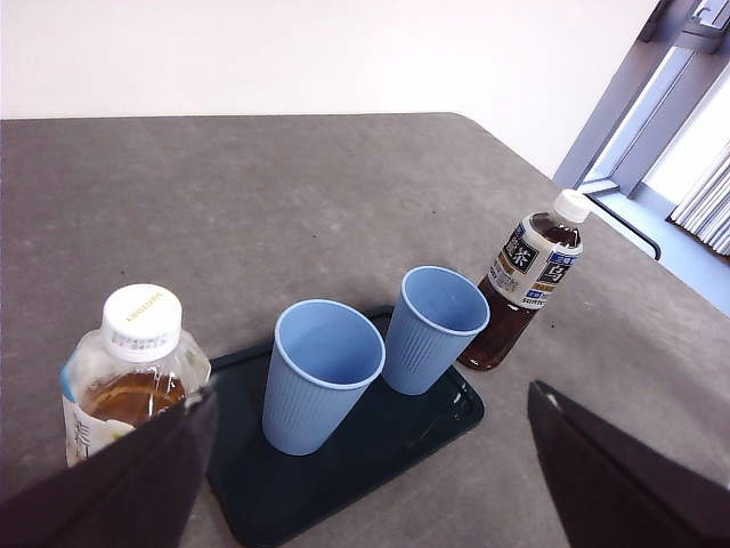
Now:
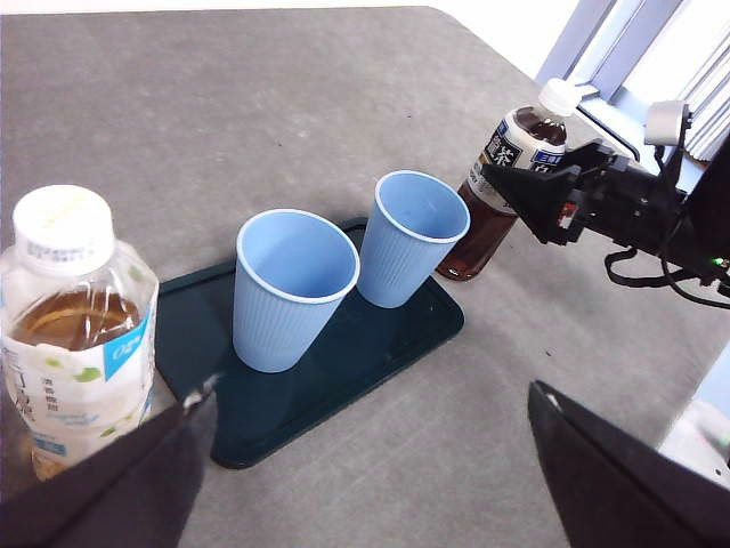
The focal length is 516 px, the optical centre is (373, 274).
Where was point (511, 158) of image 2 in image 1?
[528, 258]
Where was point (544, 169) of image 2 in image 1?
[559, 269]
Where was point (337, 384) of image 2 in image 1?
[358, 470]
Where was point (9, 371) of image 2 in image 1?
[74, 442]
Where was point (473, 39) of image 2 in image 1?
[495, 142]
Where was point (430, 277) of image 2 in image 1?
[452, 367]
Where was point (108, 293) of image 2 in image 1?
[171, 378]
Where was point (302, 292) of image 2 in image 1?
[331, 378]
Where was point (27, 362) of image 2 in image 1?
[96, 436]
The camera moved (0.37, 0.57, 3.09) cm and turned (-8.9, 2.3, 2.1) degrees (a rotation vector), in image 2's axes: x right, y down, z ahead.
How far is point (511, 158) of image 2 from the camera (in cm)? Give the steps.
Same point in image 1: (528, 258)
Lens distortion: small
Corrected for the turn = (528, 258) rotated by (8.9, -2.3, -2.1) degrees = (506, 172)
Shift in y = 172 - 158 = 14 px
Pixels from centre = 172 - 274 = -102 px
Depth = (focal length * move down - pixels from centre * move ahead) / shift = (516 * 0.57 - (-102) * 3.09) / 14 = (294.12 - (-315.18)) / 14 = 609.3 / 14 = 43.5 cm
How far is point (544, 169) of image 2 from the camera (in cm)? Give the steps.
Same point in image 1: (559, 269)
Lens distortion: small
Corrected for the turn = (559, 269) rotated by (8.9, -2.3, -2.1) degrees = (537, 182)
Shift in y = 182 - 169 = 13 px
Pixels from centre = 182 - 274 = -92 px
Depth = (focal length * move down - pixels from centre * move ahead) / shift = (516 * 0.57 - (-92) * 3.09) / 13 = (294.12 - (-284.28)) / 13 = 578.4 / 13 = 44.5 cm
